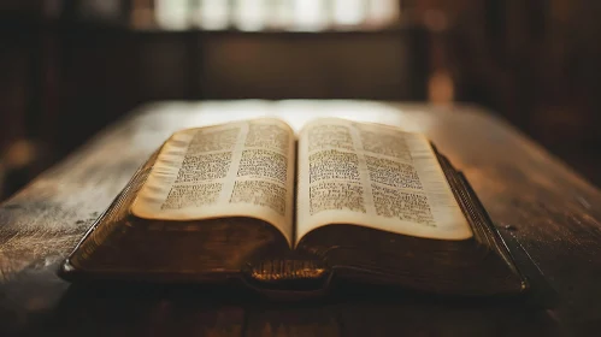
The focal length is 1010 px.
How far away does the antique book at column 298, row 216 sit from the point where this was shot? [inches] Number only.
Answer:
34.0
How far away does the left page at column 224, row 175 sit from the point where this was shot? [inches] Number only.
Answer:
36.5
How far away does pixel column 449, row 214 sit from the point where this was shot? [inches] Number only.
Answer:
34.3
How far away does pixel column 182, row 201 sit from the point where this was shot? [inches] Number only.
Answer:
34.3
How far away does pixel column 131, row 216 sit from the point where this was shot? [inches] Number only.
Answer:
33.0
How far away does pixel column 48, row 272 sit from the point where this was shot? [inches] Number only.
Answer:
34.3
